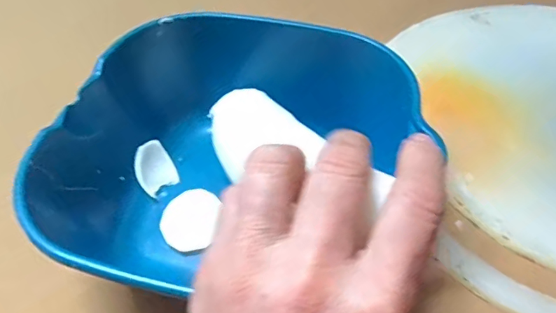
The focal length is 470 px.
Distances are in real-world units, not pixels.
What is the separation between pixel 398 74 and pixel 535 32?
239mm

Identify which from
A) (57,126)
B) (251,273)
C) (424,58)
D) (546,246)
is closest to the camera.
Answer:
(251,273)

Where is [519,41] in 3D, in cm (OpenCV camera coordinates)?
(23.4, -11.1, 45.9)

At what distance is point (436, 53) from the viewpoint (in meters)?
0.45

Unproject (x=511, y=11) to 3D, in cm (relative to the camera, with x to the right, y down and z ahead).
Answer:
(23.7, -14.8, 48.1)

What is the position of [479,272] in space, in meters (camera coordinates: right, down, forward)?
(0.127, 0.073, 0.297)

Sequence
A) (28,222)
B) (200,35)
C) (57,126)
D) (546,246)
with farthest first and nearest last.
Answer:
(200,35) → (546,246) → (57,126) → (28,222)

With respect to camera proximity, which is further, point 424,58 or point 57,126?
point 424,58

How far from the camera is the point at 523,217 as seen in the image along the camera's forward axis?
32.6 centimetres

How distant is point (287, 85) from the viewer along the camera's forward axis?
0.36m

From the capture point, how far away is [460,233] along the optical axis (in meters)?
0.33

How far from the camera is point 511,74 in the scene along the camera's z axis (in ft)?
1.42

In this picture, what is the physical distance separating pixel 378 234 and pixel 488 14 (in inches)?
16.45

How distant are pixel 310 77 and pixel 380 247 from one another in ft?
0.75

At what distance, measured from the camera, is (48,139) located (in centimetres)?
27.4

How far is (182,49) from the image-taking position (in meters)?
0.36

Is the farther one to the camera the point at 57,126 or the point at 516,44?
the point at 516,44

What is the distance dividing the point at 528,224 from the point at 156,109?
0.28 m

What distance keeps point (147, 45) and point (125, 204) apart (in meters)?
0.12

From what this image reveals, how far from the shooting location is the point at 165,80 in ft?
1.18

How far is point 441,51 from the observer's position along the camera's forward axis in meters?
0.45

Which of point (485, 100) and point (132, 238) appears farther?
point (485, 100)

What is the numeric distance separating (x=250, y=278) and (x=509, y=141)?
0.979 feet
